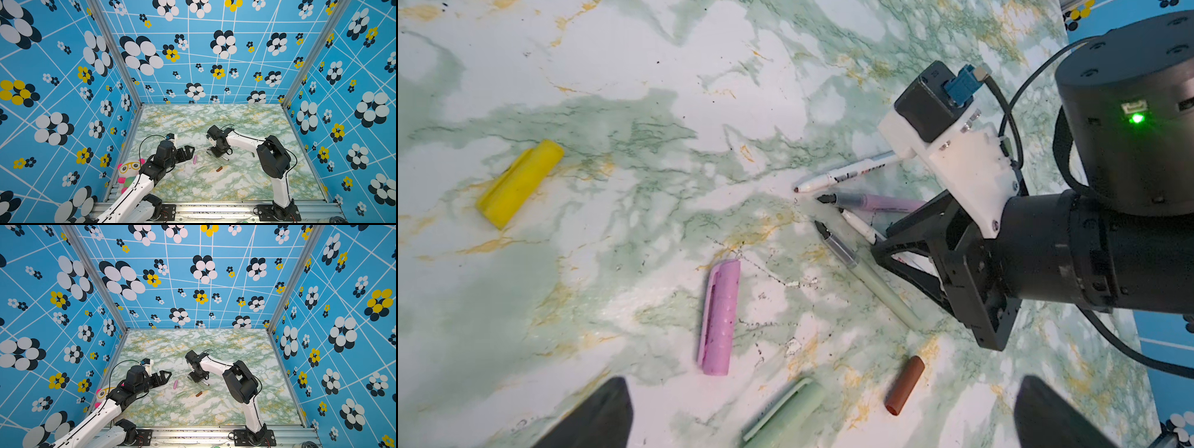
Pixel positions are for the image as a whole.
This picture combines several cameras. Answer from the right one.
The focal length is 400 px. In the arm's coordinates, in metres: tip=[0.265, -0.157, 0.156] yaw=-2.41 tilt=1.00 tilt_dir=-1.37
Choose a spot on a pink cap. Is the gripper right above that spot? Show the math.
Pink cap: at (719, 316)
Where the gripper would land: (641, 361)
Error right in the image ≈ 0.036 m
Error up in the image ≈ 0.020 m
Image right, in the arm's axes = (cos(yaw), sin(yaw)) = (cos(-2.41), sin(-2.41)) = (-0.744, -0.668)
Image up, in the arm's axes = (-sin(yaw), cos(yaw)) = (0.668, -0.744)
Move = error right * image right + error up * image up = 0.036 * (-0.744, -0.668) + 0.020 * (0.668, -0.744) = (-0.013, -0.039) m
New position = tip + move = (0.265, -0.157) + (-0.013, -0.039) = (0.252, -0.196) m
Length of the move = sqrt((-0.013)^2 + (-0.039)^2) = 0.041 m
Lined up (within 0.02 m)? 0.041 >= 0.02, so no
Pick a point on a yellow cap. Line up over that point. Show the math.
Yellow cap: at (521, 183)
Where the gripper would land: (641, 361)
Error right in the image ≈ -0.064 m
Error up in the image ≈ 0.072 m
Image right, in the arm's axes = (cos(yaw), sin(yaw)) = (cos(-2.41), sin(-2.41)) = (-0.744, -0.668)
Image up, in the arm's axes = (-sin(yaw), cos(yaw)) = (0.668, -0.744)
Move = error right * image right + error up * image up = -0.064 * (-0.744, -0.668) + 0.072 * (0.668, -0.744) = (0.096, -0.011) m
New position = tip + move = (0.265, -0.157) + (0.096, -0.011) = (0.361, -0.168) m
Length of the move = sqrt(0.096^2 + (-0.011)^2) = 0.097 m
Already lined up (within 0.02 m)? 0.097 >= 0.02, so no
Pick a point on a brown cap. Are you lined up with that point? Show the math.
Brown cap: at (904, 384)
Where the gripper would land: (641, 361)
Error right in the image ≈ 0.185 m
Error up in the image ≈ -0.023 m
Image right, in the arm's axes = (cos(yaw), sin(yaw)) = (cos(-2.41), sin(-2.41)) = (-0.744, -0.668)
Image up, in the arm's axes = (-sin(yaw), cos(yaw)) = (0.668, -0.744)
Move = error right * image right + error up * image up = 0.185 * (-0.744, -0.668) + (-0.023) * (0.668, -0.744) = (-0.153, -0.106) m
New position = tip + move = (0.265, -0.157) + (-0.153, -0.106) = (0.112, -0.263) m
Length of the move = sqrt((-0.153)^2 + (-0.106)^2) = 0.186 m
Lined up (within 0.02 m)? 0.186 >= 0.02, so no
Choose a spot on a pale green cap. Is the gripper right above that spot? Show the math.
Pale green cap: at (782, 424)
Where the gripper would land: (641, 361)
Error right in the image ≈ 0.080 m
Error up in the image ≈ -0.034 m
Image right, in the arm's axes = (cos(yaw), sin(yaw)) = (cos(-2.41), sin(-2.41)) = (-0.744, -0.668)
Image up, in the arm's axes = (-sin(yaw), cos(yaw)) = (0.668, -0.744)
Move = error right * image right + error up * image up = 0.080 * (-0.744, -0.668) + (-0.034) * (0.668, -0.744) = (-0.082, -0.028) m
New position = tip + move = (0.265, -0.157) + (-0.082, -0.028) = (0.183, -0.185) m
Length of the move = sqrt((-0.082)^2 + (-0.028)^2) = 0.087 m
Lined up (within 0.02 m)? 0.087 >= 0.02, so no
